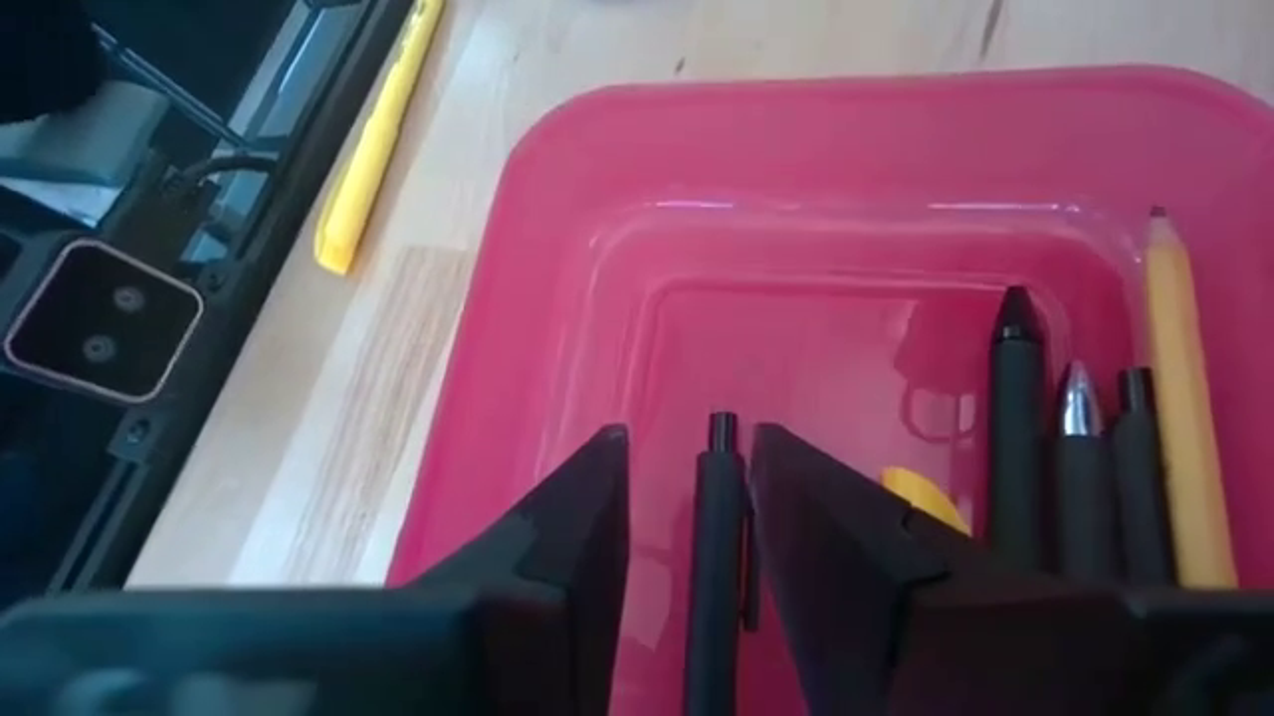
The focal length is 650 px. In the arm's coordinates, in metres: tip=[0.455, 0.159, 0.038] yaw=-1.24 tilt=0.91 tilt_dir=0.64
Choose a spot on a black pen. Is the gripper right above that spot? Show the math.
Black pen: at (719, 522)
Spot straight below the gripper: (725, 497)
Error right in the picture ~ -0.002 m
Error up in the picture ~ -0.005 m
Picture right, in the arm's axes = (cos(yaw), sin(yaw)) = (cos(-1.24), sin(-1.24)) = (0.325, -0.946)
Picture up, in the arm's axes = (-sin(yaw), cos(yaw)) = (0.946, 0.325)
Move = error right * picture right + error up * picture up = -0.002 * (0.325, -0.946) + (-0.005) * (0.946, 0.325) = (-0.005, 0.000) m
Target = tip + move = (0.455, 0.159) + (-0.005, 0.000) = (0.450, 0.159) m
Distance to move = sqrt((-0.005)**2 + 0.000**2) = 0.005 m
Lined up (within 0.02 m)? 0.005 < 0.02, so yes
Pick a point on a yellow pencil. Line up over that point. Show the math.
Yellow pencil: at (1179, 378)
Spot straight below the gripper: (725, 497)
Error right in the picture ~ 0.079 m
Error up in the picture ~ 0.013 m
Picture right, in the arm's axes = (cos(yaw), sin(yaw)) = (cos(-1.24), sin(-1.24)) = (0.325, -0.946)
Picture up, in the arm's axes = (-sin(yaw), cos(yaw)) = (0.946, 0.325)
Move = error right * picture right + error up * picture up = 0.079 * (0.325, -0.946) + 0.013 * (0.946, 0.325) = (0.038, -0.071) m
Target = tip + move = (0.455, 0.159) + (0.038, -0.071) = (0.493, 0.088) m
Distance to move = sqrt(0.038**2 + (-0.071)**2) = 0.081 m
Already lined up (within 0.02 m)? 0.081 >= 0.02, so no
